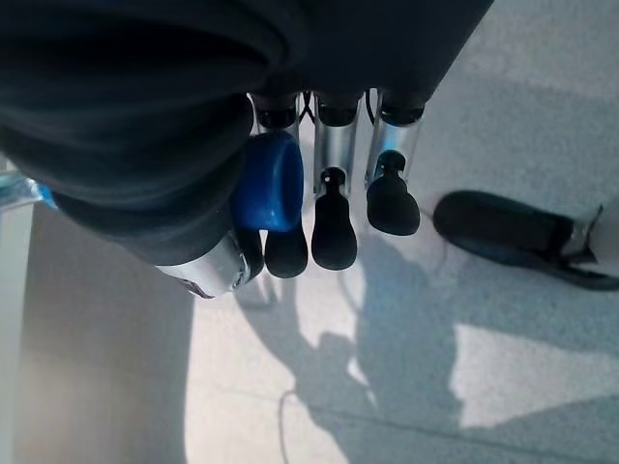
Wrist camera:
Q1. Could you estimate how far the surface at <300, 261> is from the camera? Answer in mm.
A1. I'd estimate 118 millimeters.

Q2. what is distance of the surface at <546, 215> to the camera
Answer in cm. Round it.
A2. Around 34 centimeters.

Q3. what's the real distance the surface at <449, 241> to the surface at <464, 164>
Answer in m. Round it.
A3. That's roughly 0.10 meters.

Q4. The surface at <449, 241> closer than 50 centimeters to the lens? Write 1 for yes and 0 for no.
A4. 1

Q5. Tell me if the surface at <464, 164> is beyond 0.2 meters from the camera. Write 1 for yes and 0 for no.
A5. 1

